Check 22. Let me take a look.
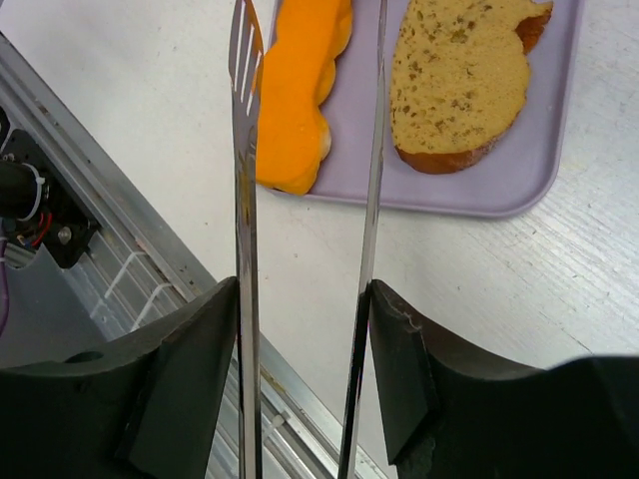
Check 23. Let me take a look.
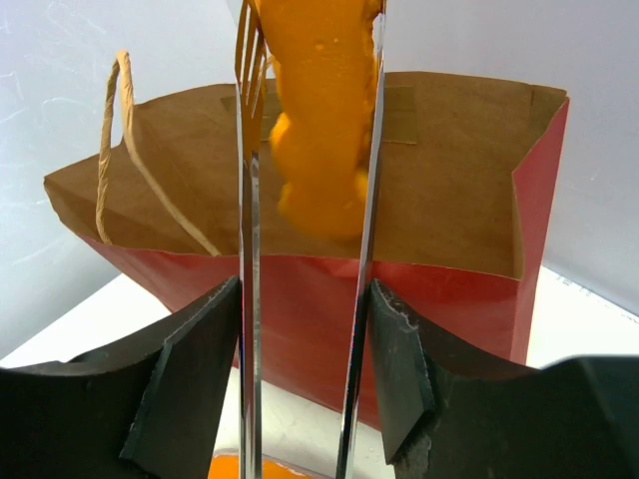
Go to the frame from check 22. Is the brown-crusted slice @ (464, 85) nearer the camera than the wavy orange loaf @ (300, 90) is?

Yep.

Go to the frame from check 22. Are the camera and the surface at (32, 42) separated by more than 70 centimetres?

Nope.

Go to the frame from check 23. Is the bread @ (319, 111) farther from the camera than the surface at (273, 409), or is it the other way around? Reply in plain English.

Of the bread @ (319, 111) and the surface at (273, 409), the more remote from the camera is the surface at (273, 409).

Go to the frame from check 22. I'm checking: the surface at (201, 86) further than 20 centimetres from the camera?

Yep.

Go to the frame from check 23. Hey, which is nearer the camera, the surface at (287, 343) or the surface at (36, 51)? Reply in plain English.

Weighing the surface at (287, 343) against the surface at (36, 51) for camera distance, the nearer is the surface at (287, 343).

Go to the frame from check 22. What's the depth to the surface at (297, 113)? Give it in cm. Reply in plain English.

Seen from the camera, the surface at (297, 113) lies at a depth of 28 centimetres.

